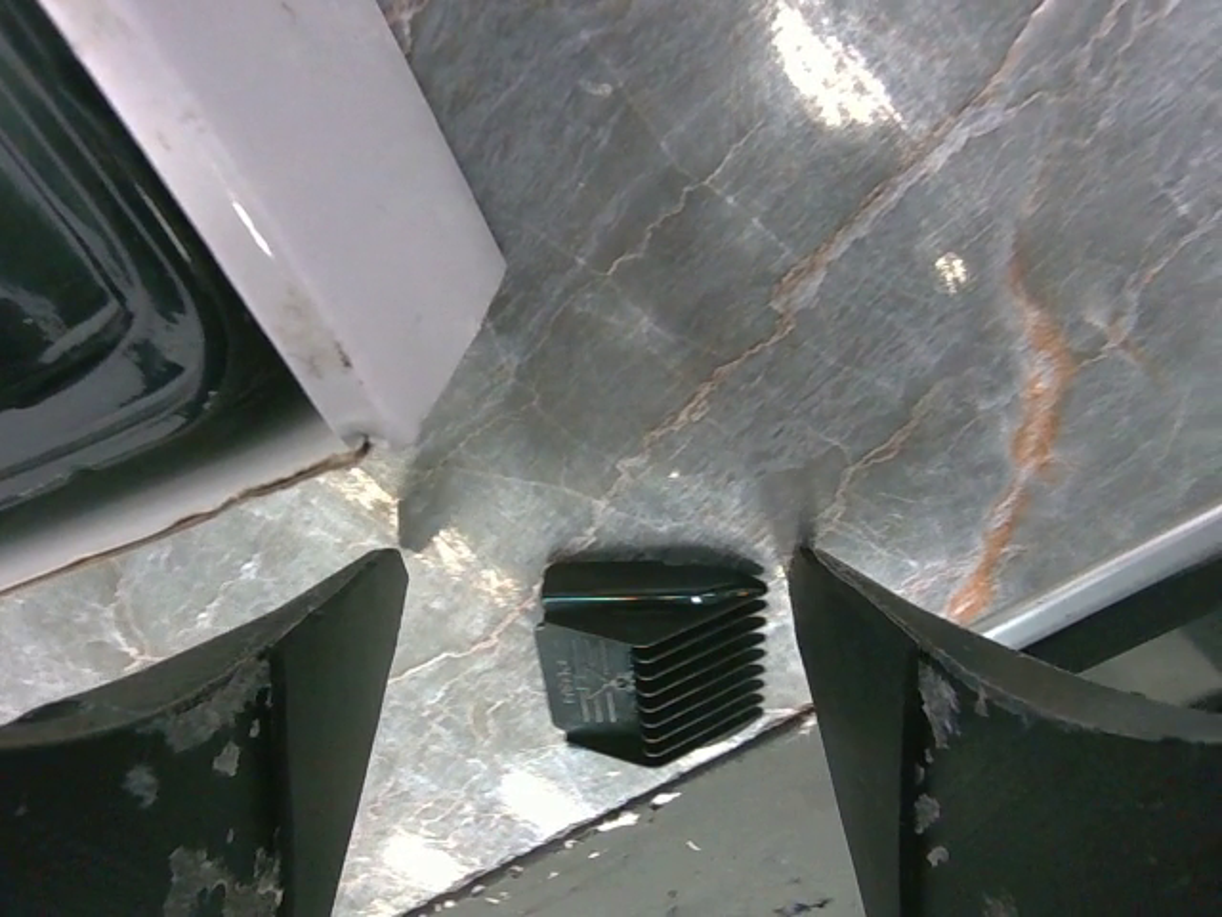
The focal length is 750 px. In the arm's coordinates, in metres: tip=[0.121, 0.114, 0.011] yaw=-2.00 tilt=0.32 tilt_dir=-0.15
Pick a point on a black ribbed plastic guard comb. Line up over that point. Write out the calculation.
Black ribbed plastic guard comb: pixel (652, 648)
Where the gripper would land: (598, 559)
Gap right in the image ~ 0.011 m
Gap up in the image ~ -0.012 m
Image right, in the arm's axes = (cos(yaw), sin(yaw)) = (cos(-2.00), sin(-2.00)) = (-0.416, -0.909)
Image up, in the arm's axes = (-sin(yaw), cos(yaw)) = (0.909, -0.416)
Move = gap right * image right + gap up * image up = 0.011 * (-0.416, -0.909) + (-0.012) * (0.909, -0.416) = (-0.015, -0.005) m
Target = tip + move = (0.121, 0.114) + (-0.015, -0.005) = (0.106, 0.109) m
Distance to move = sqrt((-0.015)**2 + (-0.005)**2) = 0.016 m
Lined up before the move (within 0.02 m)? 0.016 < 0.02, so yes
